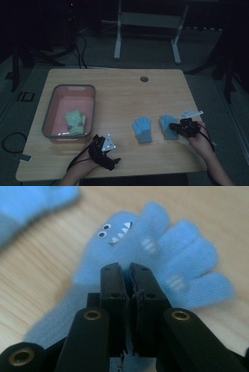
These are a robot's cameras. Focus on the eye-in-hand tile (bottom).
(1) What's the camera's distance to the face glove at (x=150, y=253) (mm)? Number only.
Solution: 133
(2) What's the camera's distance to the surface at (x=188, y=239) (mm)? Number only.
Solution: 146
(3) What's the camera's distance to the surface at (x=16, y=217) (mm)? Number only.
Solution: 147
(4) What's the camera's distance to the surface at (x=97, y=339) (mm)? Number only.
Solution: 61
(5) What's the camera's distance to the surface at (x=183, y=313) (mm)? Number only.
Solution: 76
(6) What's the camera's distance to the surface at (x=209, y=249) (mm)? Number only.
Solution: 143
